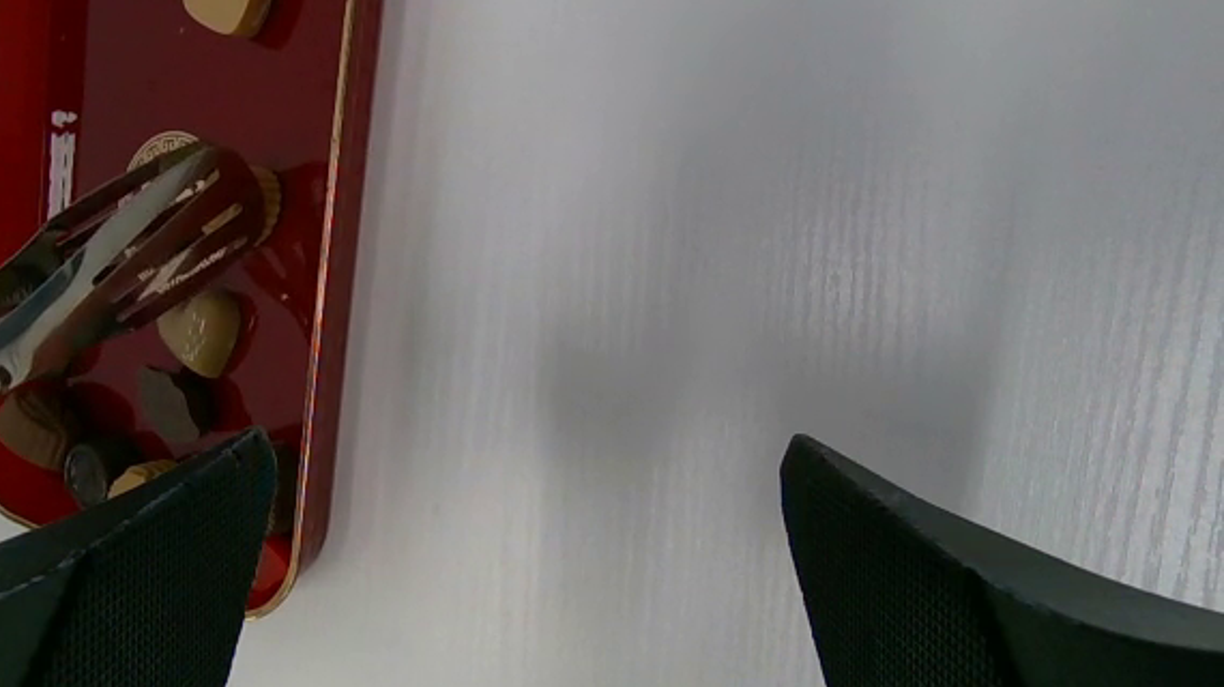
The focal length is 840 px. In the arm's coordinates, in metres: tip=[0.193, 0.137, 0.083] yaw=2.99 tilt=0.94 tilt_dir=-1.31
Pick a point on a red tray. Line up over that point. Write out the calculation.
Red tray: pixel (99, 71)
Going straight down, the gripper lands at: (661, 414)
Error right in the picture ~ -0.208 m
Error up in the picture ~ 0.110 m
Picture right, in the arm's axes = (cos(yaw), sin(yaw)) = (cos(2.99), sin(2.99)) = (-0.989, 0.151)
Picture up, in the arm's axes = (-sin(yaw), cos(yaw)) = (-0.151, -0.989)
Move = error right * picture right + error up * picture up = -0.208 * (-0.989, 0.151) + 0.110 * (-0.151, -0.989) = (0.189, -0.140) m
New position = tip + move = (0.193, 0.137) + (0.189, -0.140) = (0.382, -0.003) m
Distance to move = sqrt(0.189**2 + (-0.140)**2) = 0.235 m
Already lined up (within 0.02 m)? 0.235 >= 0.02, so no
